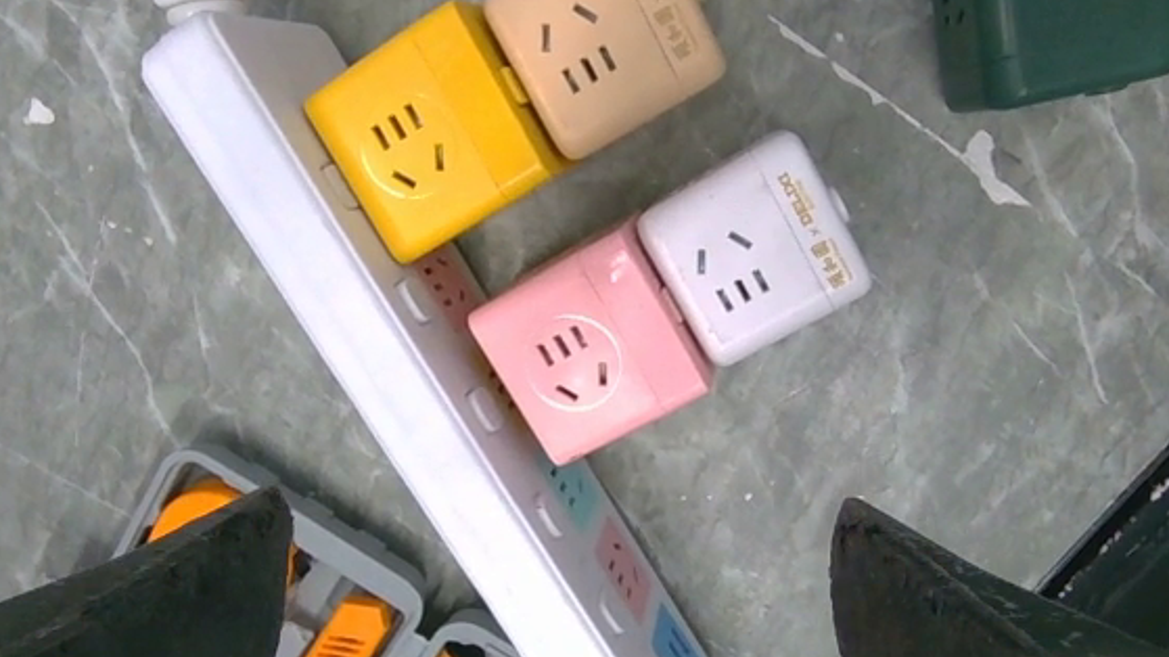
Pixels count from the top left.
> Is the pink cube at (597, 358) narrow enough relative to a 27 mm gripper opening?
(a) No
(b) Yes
a
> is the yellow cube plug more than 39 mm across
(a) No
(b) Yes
b
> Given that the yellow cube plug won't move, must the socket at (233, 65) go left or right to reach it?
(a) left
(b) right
b
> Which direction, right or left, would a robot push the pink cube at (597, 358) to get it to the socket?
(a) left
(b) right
a
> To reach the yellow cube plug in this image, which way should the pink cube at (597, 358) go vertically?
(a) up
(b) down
a
